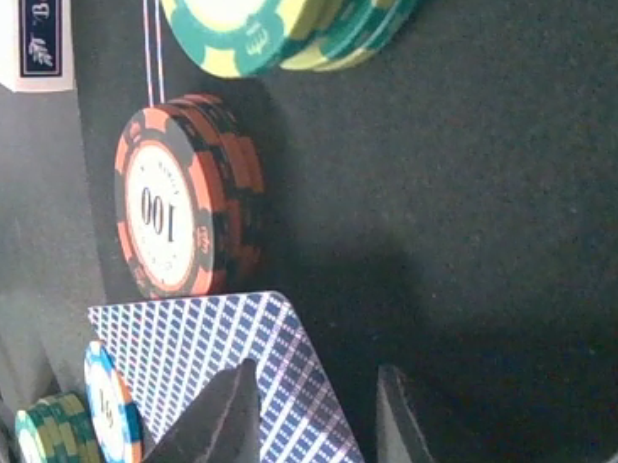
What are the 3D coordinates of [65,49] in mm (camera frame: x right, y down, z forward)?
(-69, -51, 181)

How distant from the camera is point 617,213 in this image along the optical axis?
6.9 centimetres

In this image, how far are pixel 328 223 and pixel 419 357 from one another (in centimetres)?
2.5

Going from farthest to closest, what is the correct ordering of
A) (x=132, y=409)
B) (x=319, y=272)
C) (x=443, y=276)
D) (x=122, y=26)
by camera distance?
(x=132, y=409), (x=122, y=26), (x=319, y=272), (x=443, y=276)

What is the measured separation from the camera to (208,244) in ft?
0.358

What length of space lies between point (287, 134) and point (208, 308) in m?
0.033

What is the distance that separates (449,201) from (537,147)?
0.015 m

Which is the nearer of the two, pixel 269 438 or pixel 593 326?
pixel 593 326

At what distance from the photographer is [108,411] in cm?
19.0

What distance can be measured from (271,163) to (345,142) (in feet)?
0.064

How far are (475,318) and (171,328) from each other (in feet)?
0.215

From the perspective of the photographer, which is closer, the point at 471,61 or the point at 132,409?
the point at 471,61

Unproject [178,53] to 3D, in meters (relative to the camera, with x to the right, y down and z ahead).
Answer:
(-0.027, -0.037, 0.134)

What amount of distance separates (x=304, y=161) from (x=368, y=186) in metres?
0.015

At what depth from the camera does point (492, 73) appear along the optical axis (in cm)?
7.7

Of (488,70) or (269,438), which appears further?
(269,438)

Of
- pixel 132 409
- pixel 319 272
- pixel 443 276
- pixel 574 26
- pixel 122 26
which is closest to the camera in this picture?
pixel 574 26

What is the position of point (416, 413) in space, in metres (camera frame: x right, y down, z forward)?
(0.012, 0.021, 0.078)

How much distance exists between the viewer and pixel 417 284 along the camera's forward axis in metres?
0.093

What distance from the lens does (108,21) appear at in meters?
0.159

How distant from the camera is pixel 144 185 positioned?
0.124 metres

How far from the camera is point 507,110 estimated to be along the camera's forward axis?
7.7 centimetres

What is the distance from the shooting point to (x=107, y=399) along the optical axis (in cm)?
19.0
